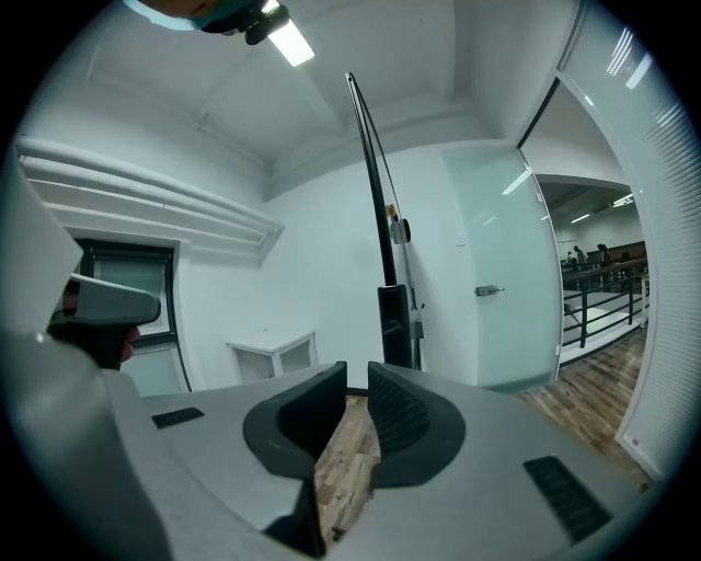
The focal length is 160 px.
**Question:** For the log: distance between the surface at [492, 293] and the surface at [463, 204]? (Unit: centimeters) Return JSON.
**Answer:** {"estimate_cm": 79}

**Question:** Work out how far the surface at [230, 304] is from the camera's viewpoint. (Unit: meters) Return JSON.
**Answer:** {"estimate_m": 1.61}

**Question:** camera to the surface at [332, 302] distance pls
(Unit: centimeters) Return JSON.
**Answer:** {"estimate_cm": 165}

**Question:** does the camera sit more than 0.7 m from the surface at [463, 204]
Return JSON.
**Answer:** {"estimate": true}

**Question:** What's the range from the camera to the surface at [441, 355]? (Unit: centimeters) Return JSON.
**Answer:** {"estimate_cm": 128}

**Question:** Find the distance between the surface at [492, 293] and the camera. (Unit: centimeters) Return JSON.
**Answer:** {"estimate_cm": 111}

